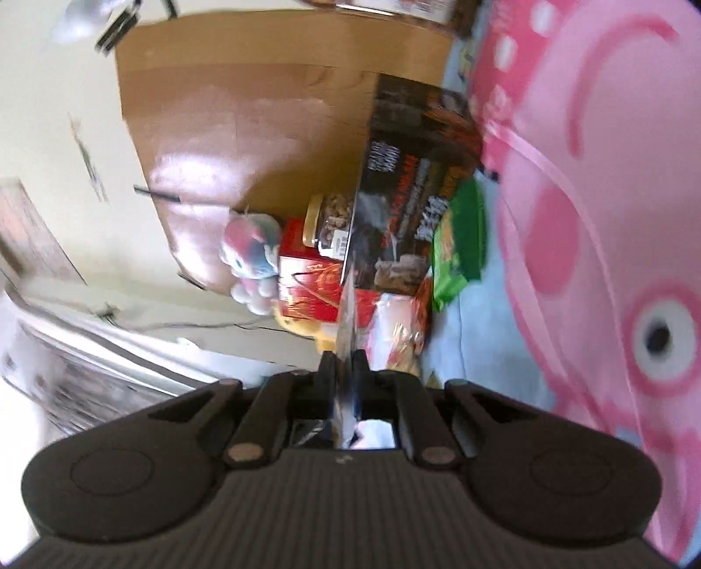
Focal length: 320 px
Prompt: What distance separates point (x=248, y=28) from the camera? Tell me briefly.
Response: The depth at point (x=248, y=28) is 13.9 inches.

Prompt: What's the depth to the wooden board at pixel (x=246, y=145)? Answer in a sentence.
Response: Seen from the camera, the wooden board at pixel (x=246, y=145) lies at a depth of 20.9 inches.

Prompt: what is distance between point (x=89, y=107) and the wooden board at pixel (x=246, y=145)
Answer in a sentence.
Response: Point (x=89, y=107) and the wooden board at pixel (x=246, y=145) are 14.6 inches apart.

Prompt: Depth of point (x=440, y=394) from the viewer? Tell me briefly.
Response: Point (x=440, y=394) appears at a camera distance of 3.3 inches.

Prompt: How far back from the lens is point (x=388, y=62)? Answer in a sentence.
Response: From where the picture was taken, point (x=388, y=62) is about 15.3 inches away.

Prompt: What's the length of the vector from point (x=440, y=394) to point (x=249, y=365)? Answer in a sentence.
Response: In the real scene, point (x=440, y=394) and point (x=249, y=365) are separated by 41.4 inches, point to point.

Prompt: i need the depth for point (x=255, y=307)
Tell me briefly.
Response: Point (x=255, y=307) sits 27.5 inches from the camera.

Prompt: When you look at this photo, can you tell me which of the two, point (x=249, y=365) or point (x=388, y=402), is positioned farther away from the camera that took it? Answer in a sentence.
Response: Between point (x=249, y=365) and point (x=388, y=402), the greater distance from the camera belongs to point (x=249, y=365).

